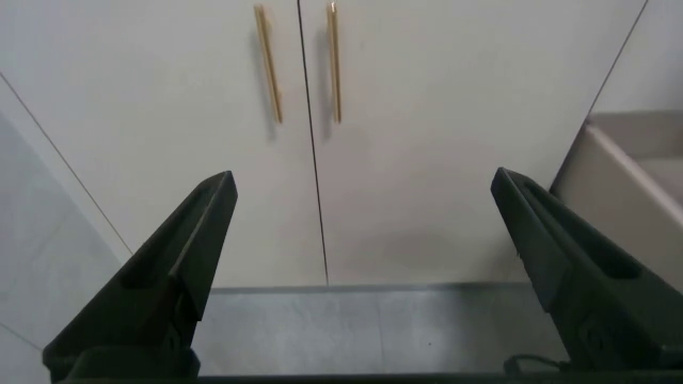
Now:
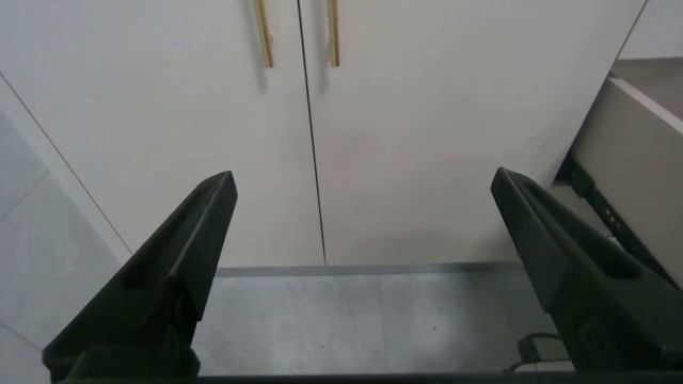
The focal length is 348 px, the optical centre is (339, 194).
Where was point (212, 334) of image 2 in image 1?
[221, 348]
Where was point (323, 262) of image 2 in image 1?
[325, 282]
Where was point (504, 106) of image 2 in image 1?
[491, 150]
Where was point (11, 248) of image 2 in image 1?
[44, 277]
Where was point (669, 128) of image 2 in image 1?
[635, 178]
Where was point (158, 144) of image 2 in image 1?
[176, 182]
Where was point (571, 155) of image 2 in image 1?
[554, 190]
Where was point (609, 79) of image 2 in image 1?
[586, 126]
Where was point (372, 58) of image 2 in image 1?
[371, 111]
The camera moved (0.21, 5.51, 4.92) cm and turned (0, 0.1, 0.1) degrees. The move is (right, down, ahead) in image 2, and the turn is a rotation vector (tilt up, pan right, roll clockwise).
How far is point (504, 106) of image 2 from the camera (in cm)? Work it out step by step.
Match in image 1: (491, 150)
Lens distortion: small
Without the rotation = (491, 150) rotated by (0, -0.1, -0.1) degrees = (490, 150)
Disparity in y = 150 − 106 = 44 px
Pixels from centre = 150 − 194 = -44 px
Depth = (focal length × move down − pixels from centre × move ahead) / disparity = (348 × 5.51 − (-44) × 4.92) / 44 = (1917.48 − (-216.48)) / 44 = 2133.96 / 44 = 48.5 cm
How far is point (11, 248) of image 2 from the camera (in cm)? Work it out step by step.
Match in image 1: (44, 277)
Lens distortion: small
Without the rotation = (44, 277) rotated by (0, -0.1, -0.1) degrees = (43, 278)
Disparity in x = 43 − 11 = 32 px
Pixels from centre = 43 − 339 = -296 px
Depth = (focal length × move right − pixels from centre × move ahead) / disparity = (348 × 0.21 − (-296) × 4.92) / 32 = (73.08 − (-1456.32)) / 32 = 1529.4 / 32 = 47.8 cm
